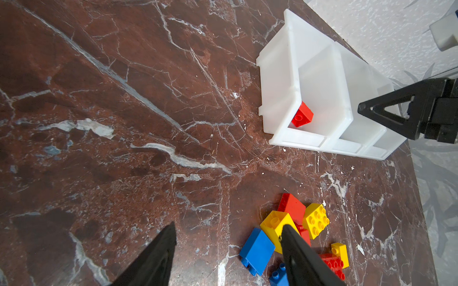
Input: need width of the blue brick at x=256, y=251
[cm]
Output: 3.7 cm
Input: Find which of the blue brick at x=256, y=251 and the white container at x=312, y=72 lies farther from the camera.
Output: the white container
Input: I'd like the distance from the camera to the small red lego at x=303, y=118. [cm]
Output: 28.6 cm
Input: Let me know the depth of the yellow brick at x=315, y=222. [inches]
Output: 10.0 in
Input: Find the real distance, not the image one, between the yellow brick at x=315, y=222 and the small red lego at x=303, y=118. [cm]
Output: 16.0 cm
